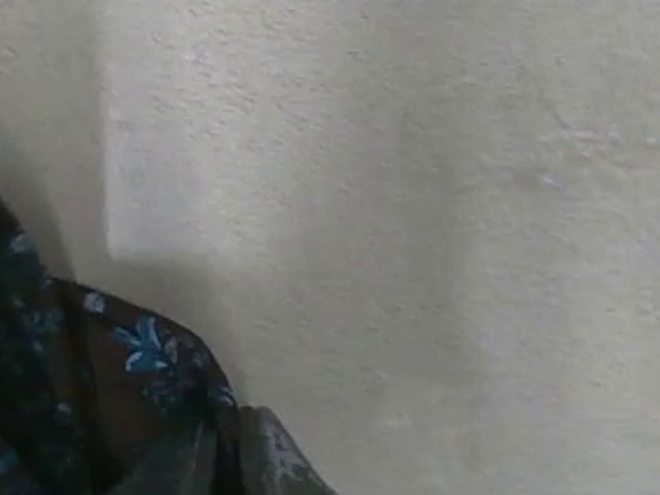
The depth of the spot at 567,129 is 5.9 in.
The distance separating the spot at 346,78 and the spot at 206,251 is roughly 1.3 in.
The spot at 525,339 has a depth from the camera of 6.3 in.
The camera depth at the spot at 253,491 is 4.1 in.
Seen from the camera, the spot at 346,78 lies at a depth of 5.7 in.
Seen from the camera, the spot at 206,251 lies at a depth of 6.1 in.
The spot at 311,180 appears at a camera distance of 5.9 in.
